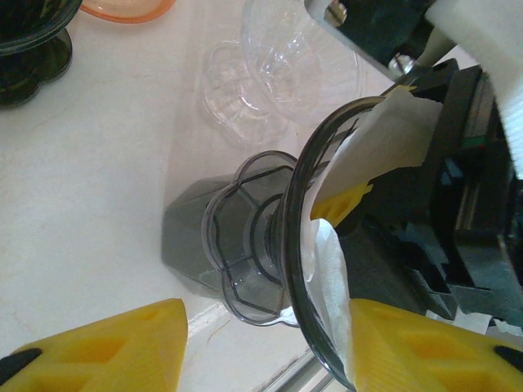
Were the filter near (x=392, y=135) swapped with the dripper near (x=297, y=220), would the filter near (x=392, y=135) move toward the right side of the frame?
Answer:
No.
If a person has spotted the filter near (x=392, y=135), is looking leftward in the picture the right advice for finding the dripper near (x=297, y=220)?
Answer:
Yes.
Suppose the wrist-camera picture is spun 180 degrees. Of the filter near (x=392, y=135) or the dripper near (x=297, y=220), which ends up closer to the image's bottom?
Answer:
The filter.
